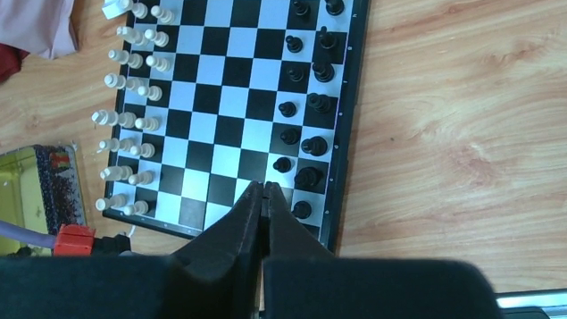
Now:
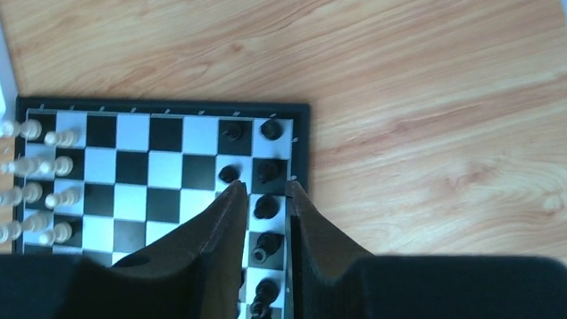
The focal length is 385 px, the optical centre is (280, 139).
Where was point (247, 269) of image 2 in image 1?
[302, 127]
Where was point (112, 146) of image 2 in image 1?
[201, 23]
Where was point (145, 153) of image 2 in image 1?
[227, 28]
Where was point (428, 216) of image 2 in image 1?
[471, 90]
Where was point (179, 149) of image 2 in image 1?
[255, 25]
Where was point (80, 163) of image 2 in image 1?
[174, 38]
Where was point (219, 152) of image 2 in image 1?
[288, 27]
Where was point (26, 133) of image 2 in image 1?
[135, 12]
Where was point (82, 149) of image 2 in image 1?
[177, 26]
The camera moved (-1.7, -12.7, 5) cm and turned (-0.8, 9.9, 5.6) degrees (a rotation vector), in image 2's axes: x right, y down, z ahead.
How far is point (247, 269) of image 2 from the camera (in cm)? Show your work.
Same point in image 1: (302, 127)
Lens distortion: small
With the camera's turn undone = (302, 127) rotated by (0.8, -9.9, -5.6) degrees = (234, 123)
Parallax in y = 123 − 269 = -146 px
Pixels from centre = 123 − 139 = -16 px
Depth = (focal length × move down − pixels from centre × move ahead) / parallax = (385 × (-12.7) − (-16) × 5) / (-146) = (-4889.5 − (-80)) / (-146) = -4809.5 / (-146) = 32.9 cm
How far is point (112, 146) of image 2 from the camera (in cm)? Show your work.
Same point in image 1: (201, 23)
Lens distortion: small
With the camera's turn undone = (201, 23) rotated by (0.8, -9.9, -5.6) degrees = (116, 23)
Parallax in y = 23 − 146 = -123 px
Pixels from centre = 23 − 139 = -116 px
Depth = (focal length × move down − pixels from centre × move ahead) / parallax = (385 × (-12.7) − (-116) × 5) / (-123) = (-4889.5 − (-580)) / (-123) = -4309.5 / (-123) = 35.0 cm
